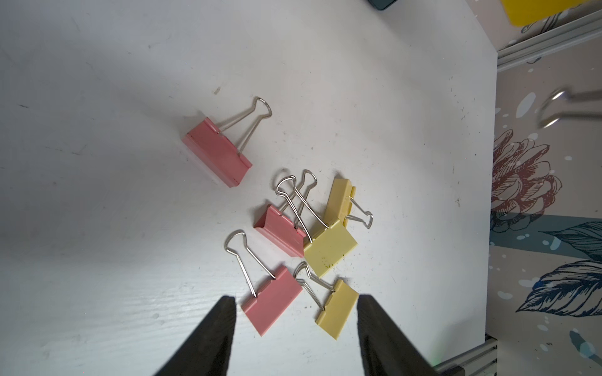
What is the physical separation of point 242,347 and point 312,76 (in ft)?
0.856

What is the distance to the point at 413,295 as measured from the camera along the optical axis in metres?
0.335

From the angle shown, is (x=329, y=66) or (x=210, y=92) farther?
(x=329, y=66)

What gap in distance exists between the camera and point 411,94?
0.343 metres

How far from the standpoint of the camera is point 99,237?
0.138 m

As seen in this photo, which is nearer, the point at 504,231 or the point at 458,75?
the point at 458,75

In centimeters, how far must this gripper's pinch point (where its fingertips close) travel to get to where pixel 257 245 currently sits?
10.8

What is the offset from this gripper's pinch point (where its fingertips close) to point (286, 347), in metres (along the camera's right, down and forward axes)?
(-0.012, 0.102, 0.116)

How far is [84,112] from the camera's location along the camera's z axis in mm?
135

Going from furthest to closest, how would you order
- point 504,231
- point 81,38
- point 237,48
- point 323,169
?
point 504,231 → point 323,169 → point 237,48 → point 81,38

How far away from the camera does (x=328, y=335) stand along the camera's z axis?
24.0 cm

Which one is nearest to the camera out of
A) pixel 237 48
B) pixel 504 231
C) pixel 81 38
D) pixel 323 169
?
pixel 81 38

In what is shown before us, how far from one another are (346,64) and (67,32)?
9.85 inches

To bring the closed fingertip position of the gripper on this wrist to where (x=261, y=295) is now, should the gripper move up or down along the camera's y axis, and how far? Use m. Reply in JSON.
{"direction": "down", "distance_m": 0.044}

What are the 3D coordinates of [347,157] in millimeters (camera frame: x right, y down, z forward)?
(62, -31, 262)

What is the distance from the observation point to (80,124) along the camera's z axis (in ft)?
0.440

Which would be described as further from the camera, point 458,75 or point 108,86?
point 458,75

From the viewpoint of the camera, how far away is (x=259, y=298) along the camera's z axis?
0.189m

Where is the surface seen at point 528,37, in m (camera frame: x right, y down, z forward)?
(0.640, -0.379, 0.583)

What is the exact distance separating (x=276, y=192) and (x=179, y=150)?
3.43 inches

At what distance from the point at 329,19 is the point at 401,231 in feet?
0.943

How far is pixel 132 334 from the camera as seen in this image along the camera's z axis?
0.146m

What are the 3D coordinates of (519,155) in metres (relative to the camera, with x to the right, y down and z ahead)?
(0.595, -0.070, 0.563)

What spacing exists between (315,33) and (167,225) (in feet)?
0.778

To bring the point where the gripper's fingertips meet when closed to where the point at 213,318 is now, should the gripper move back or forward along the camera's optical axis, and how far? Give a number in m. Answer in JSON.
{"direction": "back", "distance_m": 0.018}

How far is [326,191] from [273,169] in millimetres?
71

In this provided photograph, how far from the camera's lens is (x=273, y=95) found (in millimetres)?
209
